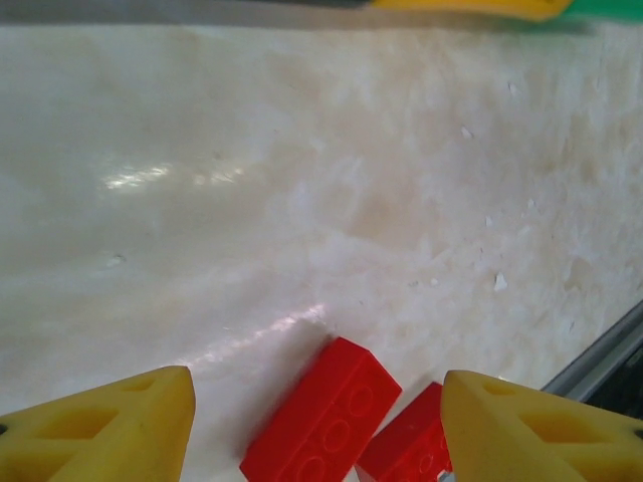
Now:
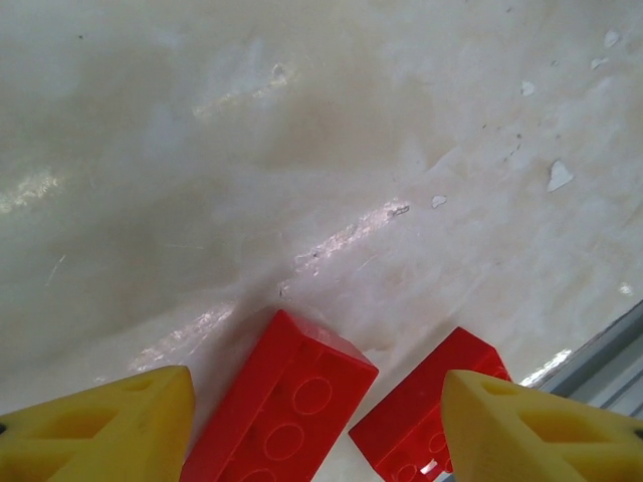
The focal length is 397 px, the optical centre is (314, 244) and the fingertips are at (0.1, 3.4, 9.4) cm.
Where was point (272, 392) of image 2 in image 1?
[339, 391]
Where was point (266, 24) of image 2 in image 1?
[367, 148]
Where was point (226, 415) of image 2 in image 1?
[291, 412]
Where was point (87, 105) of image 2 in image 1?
[266, 171]
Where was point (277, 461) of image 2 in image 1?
[329, 452]
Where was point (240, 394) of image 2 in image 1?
[304, 396]
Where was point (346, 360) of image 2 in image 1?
[386, 376]
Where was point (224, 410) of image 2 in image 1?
[286, 410]
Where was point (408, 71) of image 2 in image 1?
[431, 195]
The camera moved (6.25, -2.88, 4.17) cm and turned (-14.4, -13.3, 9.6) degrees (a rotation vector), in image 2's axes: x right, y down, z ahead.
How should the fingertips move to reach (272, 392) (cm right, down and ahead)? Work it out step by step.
In image 1: (339, 391)
Lens distortion: small
With the camera's turn undone = (339, 391) rotated by (14.4, 13.3, -9.6) degrees = (447, 276)
Shift in x = 447 - 272 = 175 px
Pixels from centre = 447 - 314 = 133 px
Depth = (focal length · move right - pixels from centre · move ahead) / shift = (397 · 6.25 - 133 · 4.17) / 175 = (2481.25 - 554.61) / 175 = 1926.64 / 175 = 11.0 cm
Right of the camera = (x - centre x) · depth / focal length = (272 - 314) · 11.0 / 397 = -1.2 cm
Down from the camera = (y - centre y) · depth / focal length = (392 - 244) · 11.0 / 397 = 4.1 cm
Offset = (right, down, depth) - fingertips = (-1.2, 4.1, 11.0) - (0.1, 3.4, 9.4) = (-1.3, 0.7, 1.6) cm
Would the fingertips close on that exact spot? maybe
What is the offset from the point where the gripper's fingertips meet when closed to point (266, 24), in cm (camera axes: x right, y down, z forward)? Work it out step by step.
In image 1: (367, 148)
Lens distortion: small
With the camera's turn undone = (367, 148) rotated by (14.4, 13.3, -9.6) degrees = (447, 5)
Shift in x = 447 - 266 = 181 px
Pixels from centre = 447 - 314 = 133 px
Depth = (focal length · move right - pixels from centre · move ahead) / shift = (397 · 6.25 - 133 · 4.17) / 181 = (2481.25 - 554.61) / 181 = 1926.64 / 181 = 10.6 cm
Right of the camera = (x - centre x) · depth / focal length = (266 - 314) · 10.6 / 397 = -1.3 cm
Down from the camera = (y - centre y) · depth / focal length = (24 - 244) · 10.6 / 397 = -5.9 cm
Offset = (right, down, depth) - fingertips = (-1.3, -5.9, 10.6) - (0.1, 3.4, 9.4) = (-1.4, -9.3, 1.2) cm
Would the fingertips close on that exact spot? no
